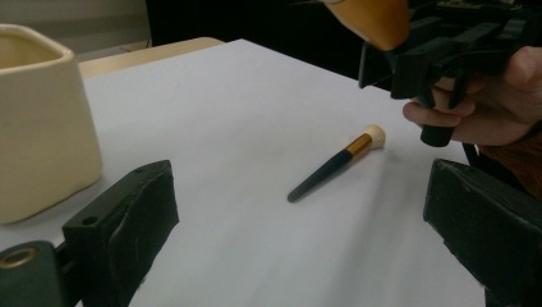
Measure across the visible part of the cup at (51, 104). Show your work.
Actual size ~ 11.8 cm
Opposite edges: (51, 40), (51, 205)
Apparent size = 205 - 40 = 165 px
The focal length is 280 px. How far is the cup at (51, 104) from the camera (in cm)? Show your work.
Distance from the camera = focal length * actual size / apparent size = 280 * 11.8 / 165 = 20.0 cm
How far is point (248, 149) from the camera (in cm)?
31.1
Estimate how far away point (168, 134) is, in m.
0.307
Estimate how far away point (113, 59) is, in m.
0.474
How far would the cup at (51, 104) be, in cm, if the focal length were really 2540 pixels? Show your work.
Distance from the camera = focal length * actual size / apparent size = 2540 * 11.8 / 165 = 181.6 cm
